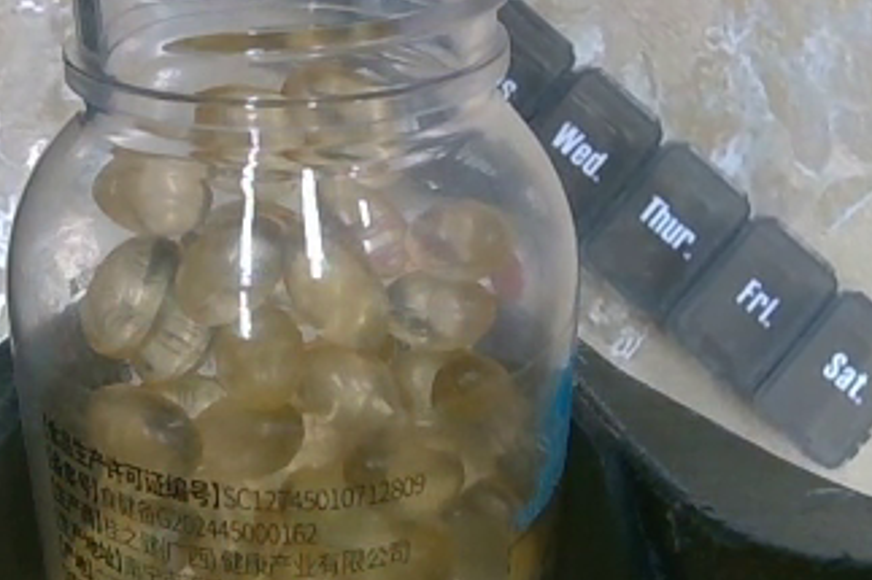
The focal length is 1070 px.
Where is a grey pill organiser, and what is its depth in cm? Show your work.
Pixel: (727, 279)
Edge pixels: (624, 295), (724, 178)
Size in the image = √((724 − 624)² + (295 − 178)²) = 154 px
True size ≈ 3.8 cm
Distance from the camera = focal length × true size ÷ size in the image = 1070 × 3.8 ÷ 154 = 26.4 cm
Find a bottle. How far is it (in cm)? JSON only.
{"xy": [295, 273], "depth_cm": 7.4}
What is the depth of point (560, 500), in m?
0.104
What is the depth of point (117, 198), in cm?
7.7
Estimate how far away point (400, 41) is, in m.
0.073
